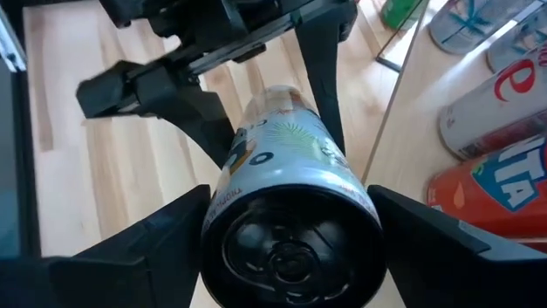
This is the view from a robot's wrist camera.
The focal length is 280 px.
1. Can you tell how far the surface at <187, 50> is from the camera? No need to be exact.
15 centimeters
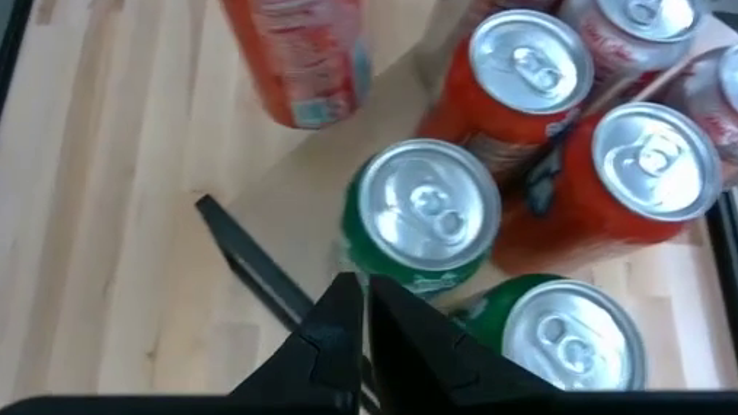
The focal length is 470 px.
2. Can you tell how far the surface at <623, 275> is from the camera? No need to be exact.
48 centimeters
